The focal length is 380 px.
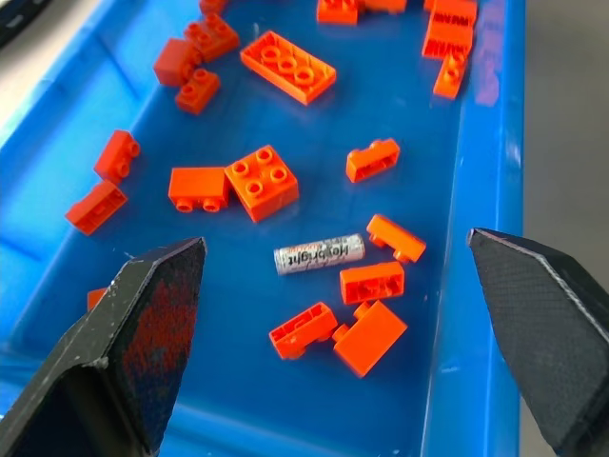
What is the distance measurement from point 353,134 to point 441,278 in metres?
0.101

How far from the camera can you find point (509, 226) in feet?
0.479

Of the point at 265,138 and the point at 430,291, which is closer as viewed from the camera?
the point at 430,291

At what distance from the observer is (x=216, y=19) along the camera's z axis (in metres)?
0.260

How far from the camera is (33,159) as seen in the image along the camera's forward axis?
17.7 centimetres

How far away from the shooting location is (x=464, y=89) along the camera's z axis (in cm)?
23.9

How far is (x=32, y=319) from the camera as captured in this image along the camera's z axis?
18.4 centimetres

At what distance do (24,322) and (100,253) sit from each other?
47 mm

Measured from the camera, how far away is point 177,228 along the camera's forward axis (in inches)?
8.07

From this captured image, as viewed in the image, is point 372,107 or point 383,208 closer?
point 383,208

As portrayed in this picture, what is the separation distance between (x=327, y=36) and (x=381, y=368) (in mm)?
226

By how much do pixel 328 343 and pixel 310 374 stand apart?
17 millimetres

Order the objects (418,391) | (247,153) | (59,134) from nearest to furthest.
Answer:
(418,391) < (59,134) < (247,153)

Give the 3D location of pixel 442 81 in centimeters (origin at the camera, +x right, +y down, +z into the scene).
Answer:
(8.7, -9.5, 23.6)

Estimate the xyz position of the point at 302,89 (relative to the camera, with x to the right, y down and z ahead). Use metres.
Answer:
(-0.002, -0.091, 0.239)

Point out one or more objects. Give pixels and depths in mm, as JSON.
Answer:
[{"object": "battery", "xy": [319, 253], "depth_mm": 186}]

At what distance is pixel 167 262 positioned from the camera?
0.075 metres

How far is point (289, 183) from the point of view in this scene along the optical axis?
20.0 centimetres
